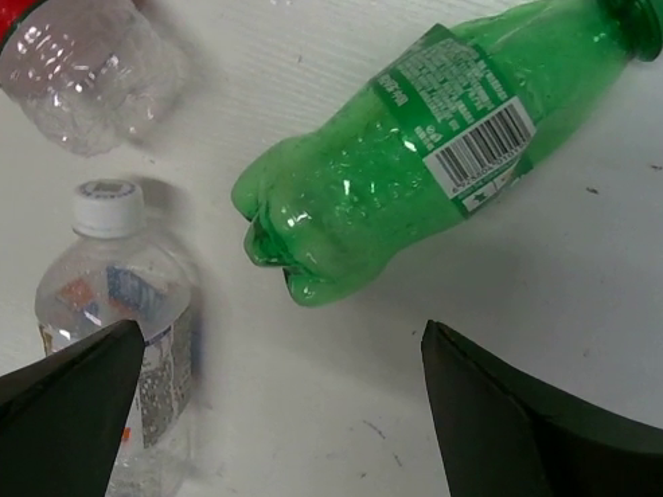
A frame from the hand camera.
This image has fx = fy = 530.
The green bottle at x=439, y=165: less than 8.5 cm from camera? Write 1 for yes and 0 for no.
0
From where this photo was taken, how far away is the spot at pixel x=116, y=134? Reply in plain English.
Relative to the camera, the spot at pixel x=116, y=134 sits at a depth of 22.4 cm.
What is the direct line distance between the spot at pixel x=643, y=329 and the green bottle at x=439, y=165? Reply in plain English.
The distance separating the spot at pixel x=643, y=329 and the green bottle at x=439, y=165 is roughly 13.1 cm.
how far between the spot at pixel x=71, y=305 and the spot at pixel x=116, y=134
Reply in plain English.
The 3D distance between the spot at pixel x=71, y=305 and the spot at pixel x=116, y=134 comes to 7.7 cm.
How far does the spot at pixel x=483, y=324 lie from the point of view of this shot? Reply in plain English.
Along the camera's viewing axis, the spot at pixel x=483, y=324 is 24.3 cm out.
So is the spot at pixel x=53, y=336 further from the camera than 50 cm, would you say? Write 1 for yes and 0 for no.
0
